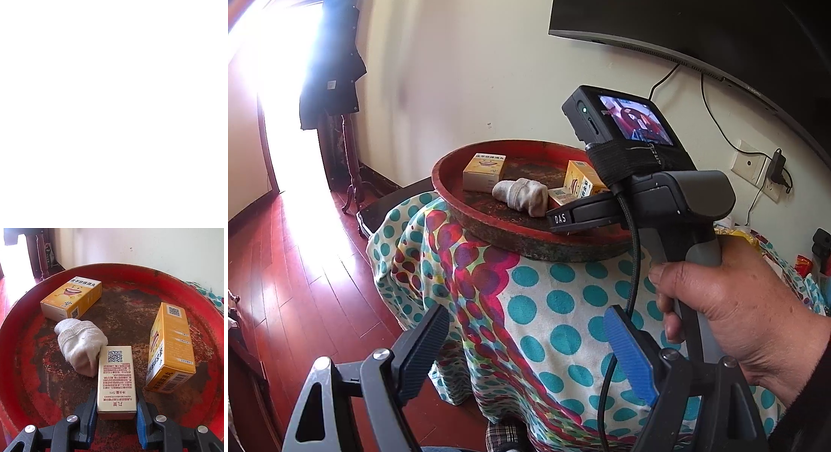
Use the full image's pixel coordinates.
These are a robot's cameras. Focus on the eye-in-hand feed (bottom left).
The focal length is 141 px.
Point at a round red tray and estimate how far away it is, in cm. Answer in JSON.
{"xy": [9, 360], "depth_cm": 12.7}
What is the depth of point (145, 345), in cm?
17.4
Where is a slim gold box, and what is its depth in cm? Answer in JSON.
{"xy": [116, 381], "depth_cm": 10.8}
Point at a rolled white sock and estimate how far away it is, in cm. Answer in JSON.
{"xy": [79, 342], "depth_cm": 12.1}
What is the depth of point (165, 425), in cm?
7.2
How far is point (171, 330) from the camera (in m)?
0.120
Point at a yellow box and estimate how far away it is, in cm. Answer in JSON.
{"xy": [70, 298], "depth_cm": 16.7}
